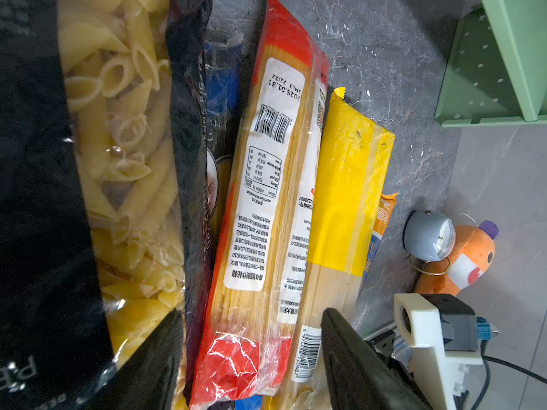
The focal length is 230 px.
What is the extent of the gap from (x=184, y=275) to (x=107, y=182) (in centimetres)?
5.8

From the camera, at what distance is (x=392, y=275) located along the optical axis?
468 millimetres

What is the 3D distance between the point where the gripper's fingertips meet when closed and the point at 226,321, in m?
0.06

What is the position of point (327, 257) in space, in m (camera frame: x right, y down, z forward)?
(0.046, 0.042, 0.208)

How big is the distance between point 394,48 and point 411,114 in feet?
0.36

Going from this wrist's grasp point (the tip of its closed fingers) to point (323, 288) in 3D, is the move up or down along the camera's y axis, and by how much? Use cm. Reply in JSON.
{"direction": "down", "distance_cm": 2.0}

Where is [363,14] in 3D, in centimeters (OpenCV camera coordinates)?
(10.6, -21.3, 27.6)

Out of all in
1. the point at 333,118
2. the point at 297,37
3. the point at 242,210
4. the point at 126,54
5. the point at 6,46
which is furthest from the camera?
the point at 333,118

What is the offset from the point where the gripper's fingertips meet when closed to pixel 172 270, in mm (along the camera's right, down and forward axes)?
(-40, -17, 13)

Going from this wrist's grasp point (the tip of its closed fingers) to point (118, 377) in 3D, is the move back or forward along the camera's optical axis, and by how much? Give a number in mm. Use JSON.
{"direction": "back", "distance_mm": 36}

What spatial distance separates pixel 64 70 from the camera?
6.4cm

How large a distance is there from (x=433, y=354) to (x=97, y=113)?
0.23 metres

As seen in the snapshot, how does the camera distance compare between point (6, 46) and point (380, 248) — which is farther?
point (380, 248)

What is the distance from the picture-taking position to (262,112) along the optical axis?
171 mm

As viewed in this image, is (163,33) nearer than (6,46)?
No

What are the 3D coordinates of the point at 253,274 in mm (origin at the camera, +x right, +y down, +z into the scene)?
(-15, 44, 161)

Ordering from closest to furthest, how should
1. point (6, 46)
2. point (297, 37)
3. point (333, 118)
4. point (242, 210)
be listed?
point (6, 46) → point (242, 210) → point (297, 37) → point (333, 118)

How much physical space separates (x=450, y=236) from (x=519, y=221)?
0.22 meters

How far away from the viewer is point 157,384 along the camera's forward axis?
7.3 centimetres

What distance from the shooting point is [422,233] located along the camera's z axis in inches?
17.23

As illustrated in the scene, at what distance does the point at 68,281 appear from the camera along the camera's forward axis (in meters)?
0.07

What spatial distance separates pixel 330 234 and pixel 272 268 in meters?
0.07

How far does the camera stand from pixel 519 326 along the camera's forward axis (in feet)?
1.76

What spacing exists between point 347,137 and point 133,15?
0.18 m

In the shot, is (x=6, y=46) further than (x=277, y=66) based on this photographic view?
No

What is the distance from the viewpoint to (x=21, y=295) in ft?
0.22

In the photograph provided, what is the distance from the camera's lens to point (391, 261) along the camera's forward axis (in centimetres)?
45.1
